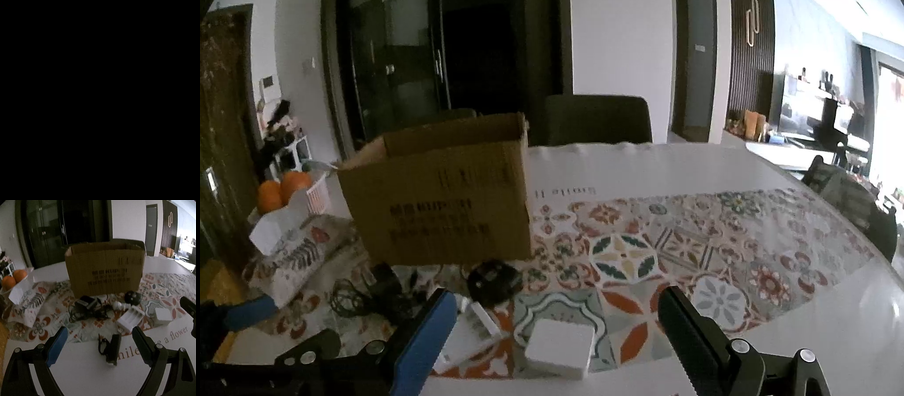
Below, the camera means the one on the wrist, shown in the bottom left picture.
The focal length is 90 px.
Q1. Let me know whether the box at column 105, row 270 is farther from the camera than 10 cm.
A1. yes

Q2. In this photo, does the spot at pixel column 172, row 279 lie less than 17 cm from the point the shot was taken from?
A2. no

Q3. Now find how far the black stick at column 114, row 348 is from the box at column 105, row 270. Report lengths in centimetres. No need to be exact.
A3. 20 cm

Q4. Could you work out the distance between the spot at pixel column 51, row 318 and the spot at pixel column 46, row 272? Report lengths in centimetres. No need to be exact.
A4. 41 cm

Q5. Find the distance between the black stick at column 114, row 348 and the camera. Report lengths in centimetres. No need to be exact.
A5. 16 cm

